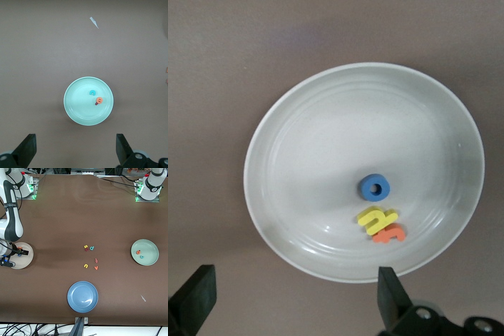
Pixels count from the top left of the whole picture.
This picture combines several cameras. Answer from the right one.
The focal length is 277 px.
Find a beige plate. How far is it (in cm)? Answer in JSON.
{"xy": [301, 143], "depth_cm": 23.4}
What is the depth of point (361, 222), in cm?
25.7
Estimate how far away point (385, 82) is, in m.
0.208
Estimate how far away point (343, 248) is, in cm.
27.2
